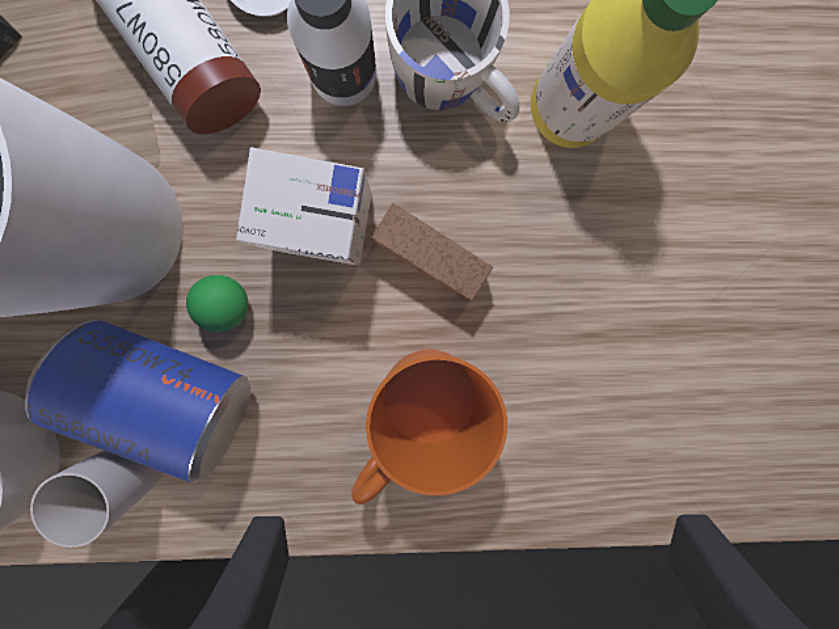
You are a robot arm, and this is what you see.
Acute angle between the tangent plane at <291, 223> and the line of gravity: 90 deg
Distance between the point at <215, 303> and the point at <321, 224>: 9.6 centimeters
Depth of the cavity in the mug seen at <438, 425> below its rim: 6.9 centimeters
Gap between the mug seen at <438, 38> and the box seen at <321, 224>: 6.8 centimeters
